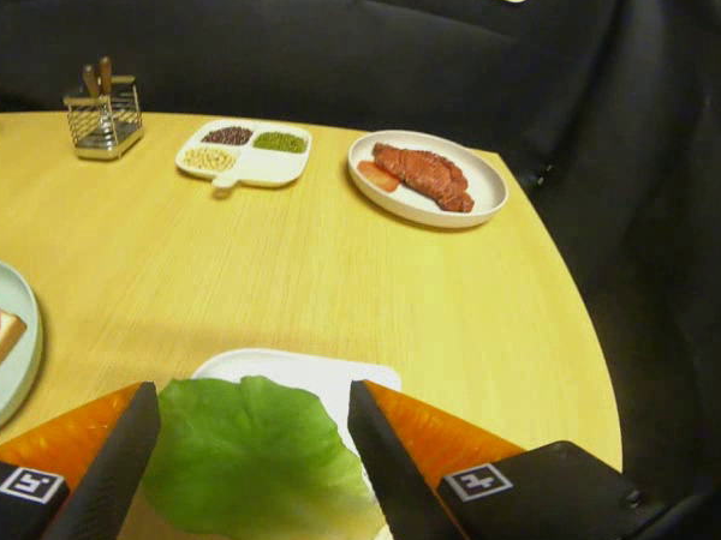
Checking: how far is the spot at (x=196, y=19) from the white tray @ (x=311, y=373)? No need to be exact. Answer: 614 mm
Where along the depth axis is the white tray @ (x=311, y=373), counting from the camera? No need to be exact. Answer: 256 mm
Find the depth of the spot at (x=400, y=508). No need to be exact. Answer: 91 mm
